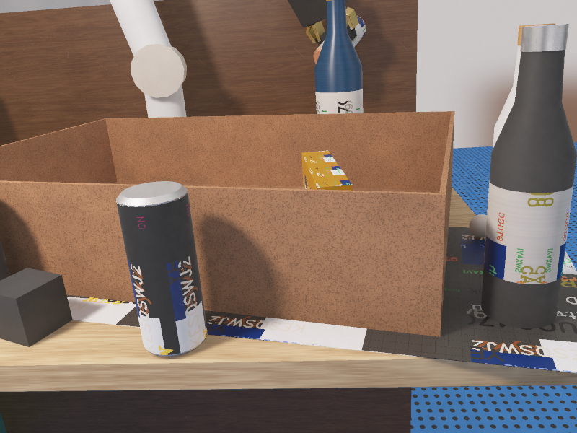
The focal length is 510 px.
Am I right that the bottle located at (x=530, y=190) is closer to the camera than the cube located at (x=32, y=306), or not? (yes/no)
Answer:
yes
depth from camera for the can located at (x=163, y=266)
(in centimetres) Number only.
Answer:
37.6
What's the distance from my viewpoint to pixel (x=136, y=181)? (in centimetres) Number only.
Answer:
93.1
